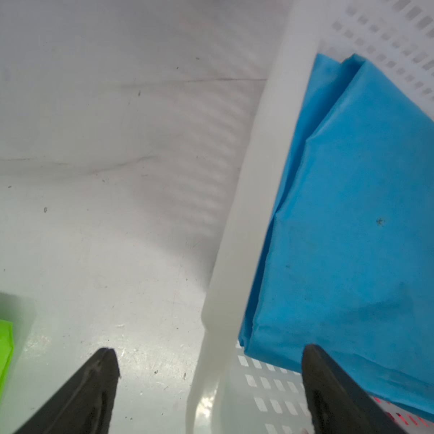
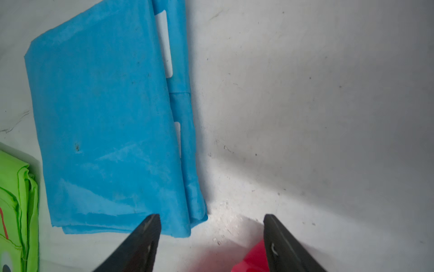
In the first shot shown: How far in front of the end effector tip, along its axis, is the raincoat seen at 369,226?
11.3 centimeters.
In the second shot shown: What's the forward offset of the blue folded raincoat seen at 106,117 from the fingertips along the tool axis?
8.4 centimeters.
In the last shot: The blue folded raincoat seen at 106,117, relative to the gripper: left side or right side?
Left.
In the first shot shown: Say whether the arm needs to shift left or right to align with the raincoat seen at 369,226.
Right.
